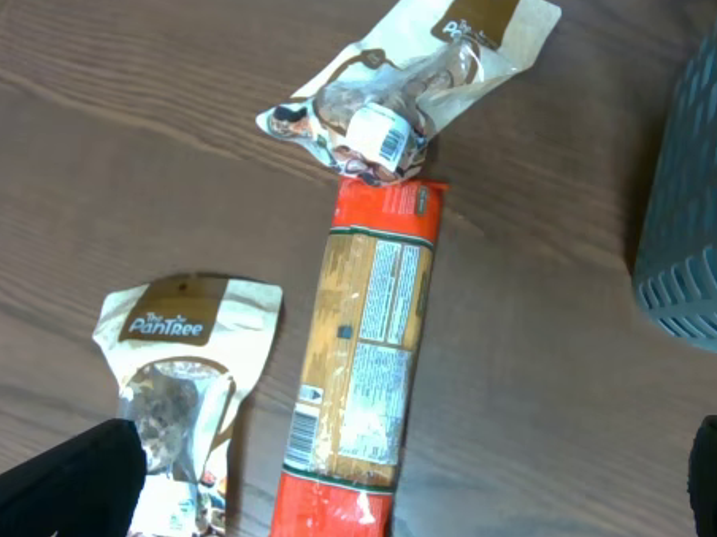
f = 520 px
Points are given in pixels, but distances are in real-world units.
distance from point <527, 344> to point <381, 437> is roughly 13.3 centimeters
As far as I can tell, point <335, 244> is 40.1 centimeters from the camera.
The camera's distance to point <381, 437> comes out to 36.5 centimeters.
